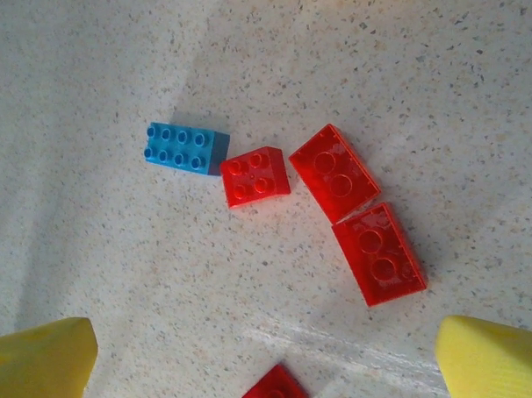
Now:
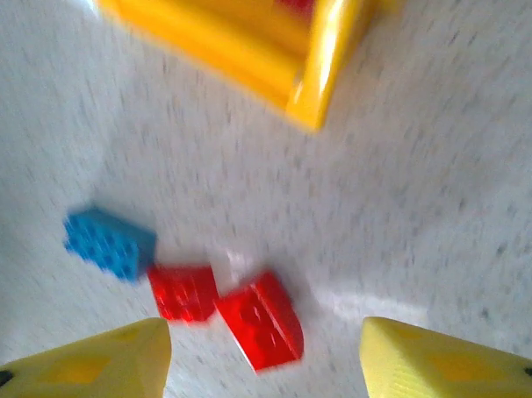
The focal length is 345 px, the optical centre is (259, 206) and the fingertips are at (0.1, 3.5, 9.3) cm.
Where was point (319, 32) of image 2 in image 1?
out of view
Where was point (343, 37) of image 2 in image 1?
out of view
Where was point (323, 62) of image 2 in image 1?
out of view
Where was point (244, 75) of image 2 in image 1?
out of view
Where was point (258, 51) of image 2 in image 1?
out of view
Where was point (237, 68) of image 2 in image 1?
out of view
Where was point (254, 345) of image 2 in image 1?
[330, 194]
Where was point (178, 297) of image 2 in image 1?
[249, 171]
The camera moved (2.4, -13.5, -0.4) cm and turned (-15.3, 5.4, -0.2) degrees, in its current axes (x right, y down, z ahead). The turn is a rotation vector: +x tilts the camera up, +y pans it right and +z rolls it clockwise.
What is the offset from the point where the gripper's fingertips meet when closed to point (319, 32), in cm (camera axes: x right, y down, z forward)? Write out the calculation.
In image 1: out of view, so can't triangulate
Estimated depth: about 9.9 cm
Right of the camera = (x - centre x) * depth / focal length = (319 - 259) * 9.9 / 345 = 1.7 cm
Down from the camera = (y - centre y) * depth / focal length = (32 - 206) * 9.9 / 345 = -5.0 cm
From the fingertips = (right, down, depth) - fingertips = (1.7, -5.0, 9.9) - (0.1, 3.5, 9.3) = (1.6, -8.5, 0.6) cm
Between the fingers? no
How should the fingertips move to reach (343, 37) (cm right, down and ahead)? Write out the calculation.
In image 1: out of view, so can't triangulate
Estimated depth: about 9.8 cm
Right of the camera = (x - centre x) * depth / focal length = (343 - 259) * 9.8 / 345 = 2.4 cm
Down from the camera = (y - centre y) * depth / focal length = (37 - 206) * 9.8 / 345 = -4.8 cm
From the fingertips = (right, down, depth) - fingertips = (2.4, -4.8, 9.8) - (0.1, 3.5, 9.3) = (2.3, -8.3, 0.5) cm
Between the fingers? no
